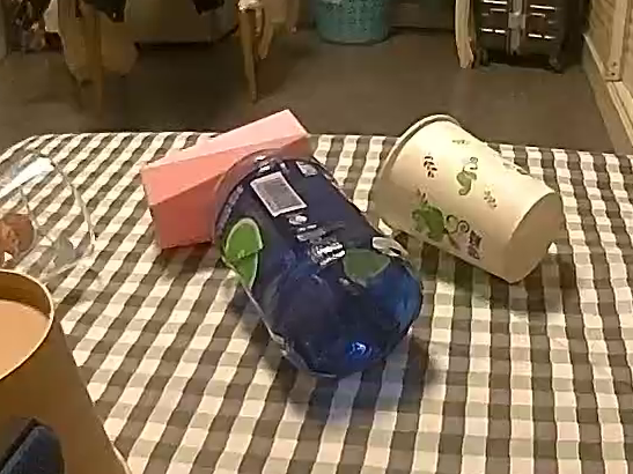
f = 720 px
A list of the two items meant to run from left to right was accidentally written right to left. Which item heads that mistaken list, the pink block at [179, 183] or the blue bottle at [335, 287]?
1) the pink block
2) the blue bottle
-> 2) the blue bottle
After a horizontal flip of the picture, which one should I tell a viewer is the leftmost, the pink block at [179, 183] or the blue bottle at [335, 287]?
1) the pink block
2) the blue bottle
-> 2) the blue bottle
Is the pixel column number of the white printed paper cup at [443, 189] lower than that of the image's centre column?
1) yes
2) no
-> 2) no
